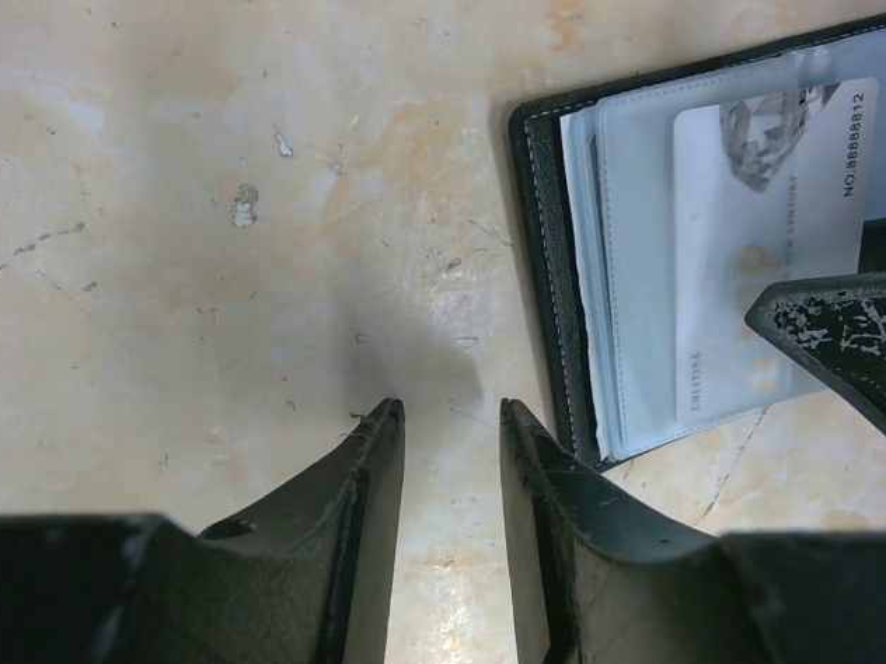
the card holder @ (536,125) depth along approach from the fingertips:
4.4 cm
L/R of the card holder @ (536,125) w.r.t. gripper:
right
